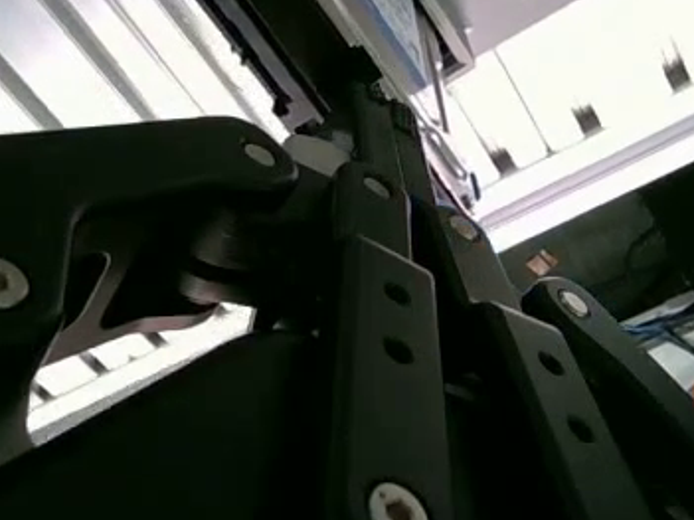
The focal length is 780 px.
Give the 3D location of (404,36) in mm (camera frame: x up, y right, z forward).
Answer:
(58, 15, 199)

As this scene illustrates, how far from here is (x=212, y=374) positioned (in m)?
0.080

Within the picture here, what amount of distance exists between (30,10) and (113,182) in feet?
0.824

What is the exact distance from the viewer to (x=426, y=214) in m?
0.126

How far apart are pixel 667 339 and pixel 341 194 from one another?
52.33 inches

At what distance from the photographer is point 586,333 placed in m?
0.115

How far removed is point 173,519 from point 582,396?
50mm

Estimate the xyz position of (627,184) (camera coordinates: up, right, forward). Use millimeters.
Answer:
(34, 126, 354)

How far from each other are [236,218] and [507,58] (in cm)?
23.9

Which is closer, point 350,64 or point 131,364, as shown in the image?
point 350,64

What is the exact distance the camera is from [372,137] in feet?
0.461

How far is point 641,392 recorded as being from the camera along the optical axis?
10.9cm

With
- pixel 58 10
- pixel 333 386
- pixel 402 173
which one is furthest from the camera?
pixel 58 10

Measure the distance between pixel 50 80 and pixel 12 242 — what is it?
0.271 m

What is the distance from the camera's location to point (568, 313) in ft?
0.389

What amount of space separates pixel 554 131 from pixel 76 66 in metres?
0.206

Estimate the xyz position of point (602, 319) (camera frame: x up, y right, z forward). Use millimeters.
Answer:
(-9, 38, 121)

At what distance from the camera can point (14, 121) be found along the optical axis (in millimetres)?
334

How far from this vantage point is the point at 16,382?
73 millimetres

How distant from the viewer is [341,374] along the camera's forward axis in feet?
0.258

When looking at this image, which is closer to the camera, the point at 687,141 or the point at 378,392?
the point at 378,392

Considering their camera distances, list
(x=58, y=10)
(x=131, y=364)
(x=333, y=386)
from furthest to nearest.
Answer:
1. (x=131, y=364)
2. (x=58, y=10)
3. (x=333, y=386)

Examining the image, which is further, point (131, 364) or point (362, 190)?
point (131, 364)
